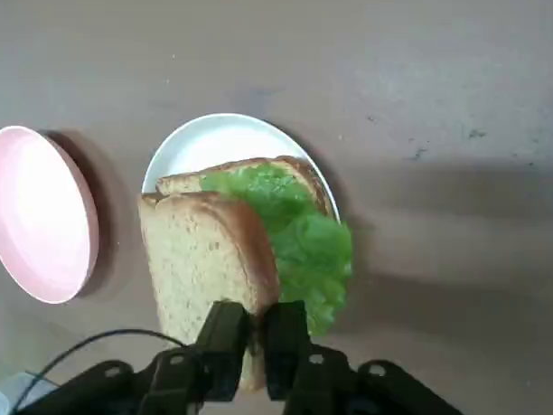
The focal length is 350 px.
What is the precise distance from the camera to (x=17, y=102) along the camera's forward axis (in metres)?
0.403

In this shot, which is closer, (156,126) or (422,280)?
(422,280)

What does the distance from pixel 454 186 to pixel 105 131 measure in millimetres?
313

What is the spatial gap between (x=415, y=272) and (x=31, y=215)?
0.435 m

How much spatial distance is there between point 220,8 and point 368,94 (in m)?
0.132

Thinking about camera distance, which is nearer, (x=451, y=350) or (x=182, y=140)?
(x=451, y=350)

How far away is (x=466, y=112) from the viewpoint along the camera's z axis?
0.658ft

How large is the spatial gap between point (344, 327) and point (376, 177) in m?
0.115

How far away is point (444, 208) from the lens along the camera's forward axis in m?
0.215

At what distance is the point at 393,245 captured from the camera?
0.233 meters

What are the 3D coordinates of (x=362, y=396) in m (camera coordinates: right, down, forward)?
(0.023, 0.051, 0.093)

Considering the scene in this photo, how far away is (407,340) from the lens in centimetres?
24.1

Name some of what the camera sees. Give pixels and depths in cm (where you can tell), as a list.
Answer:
- top bread slice (205, 261)
- white plate (205, 143): 27.9 cm

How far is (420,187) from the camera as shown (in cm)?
21.9

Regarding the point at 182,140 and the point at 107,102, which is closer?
the point at 182,140

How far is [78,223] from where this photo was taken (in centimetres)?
38.2

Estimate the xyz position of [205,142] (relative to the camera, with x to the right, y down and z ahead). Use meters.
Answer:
(-0.056, -0.052, 0.279)

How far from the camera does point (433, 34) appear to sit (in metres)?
0.201
